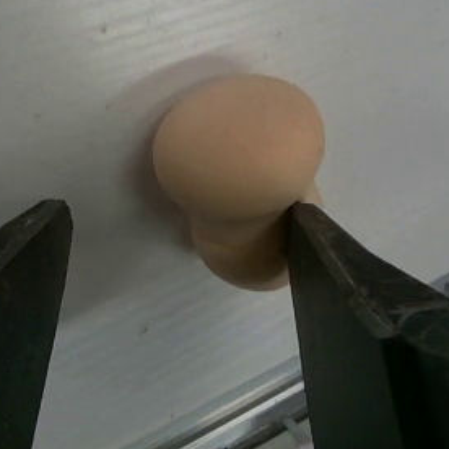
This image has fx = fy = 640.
[request] Check whether the width of the tan egg-shaped sponge seen at (239, 163) is under 5.5 centimeters.
[reply] yes
[request] Figure out the length of the tan egg-shaped sponge seen at (239, 163). (Unit: centimeters) Reply in plain English.
[reply] Around 5.2 centimeters long.
[request] What depth does the camera see the tan egg-shaped sponge seen at (239, 163) at, in centimeters? Reply in plain English.
[reply] It's 13.3 centimeters away.
